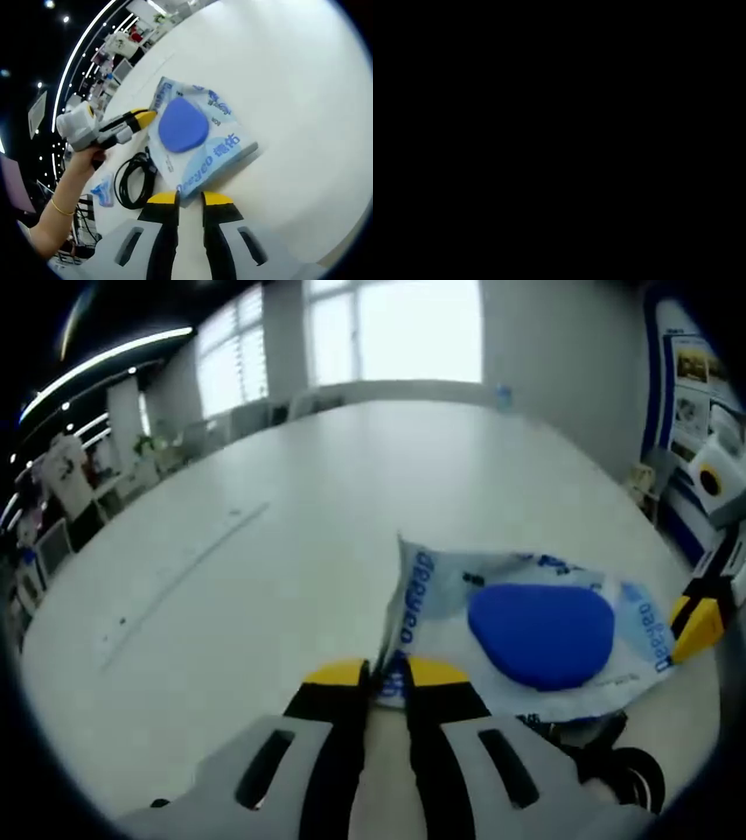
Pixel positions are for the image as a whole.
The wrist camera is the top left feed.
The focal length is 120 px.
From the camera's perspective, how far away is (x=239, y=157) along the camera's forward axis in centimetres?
10.4

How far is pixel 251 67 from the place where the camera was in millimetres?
141

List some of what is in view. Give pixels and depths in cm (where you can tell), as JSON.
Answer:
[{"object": "coiled black cable", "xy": [134, 181]}, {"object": "small blue packet", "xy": [104, 193], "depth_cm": 26.0}, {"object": "table", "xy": [291, 87]}]

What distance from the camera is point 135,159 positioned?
22.4 centimetres

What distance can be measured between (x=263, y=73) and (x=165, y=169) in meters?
0.184

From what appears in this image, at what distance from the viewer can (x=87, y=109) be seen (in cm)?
15.2

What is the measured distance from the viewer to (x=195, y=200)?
5.07 inches

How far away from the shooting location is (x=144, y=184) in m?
0.168

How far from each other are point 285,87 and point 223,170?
0.119 m

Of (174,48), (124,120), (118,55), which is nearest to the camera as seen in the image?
(124,120)

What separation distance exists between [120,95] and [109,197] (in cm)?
59.6

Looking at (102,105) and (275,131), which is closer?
(275,131)

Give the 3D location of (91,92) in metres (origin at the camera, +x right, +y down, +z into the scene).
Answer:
(-2.677, -1.226, 2.432)

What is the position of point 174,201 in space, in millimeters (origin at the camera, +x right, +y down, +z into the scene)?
(-11, 50, 89)

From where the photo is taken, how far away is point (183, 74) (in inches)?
9.66

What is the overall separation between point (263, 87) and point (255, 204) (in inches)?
5.07

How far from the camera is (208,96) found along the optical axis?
162 millimetres

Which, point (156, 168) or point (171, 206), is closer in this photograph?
point (171, 206)
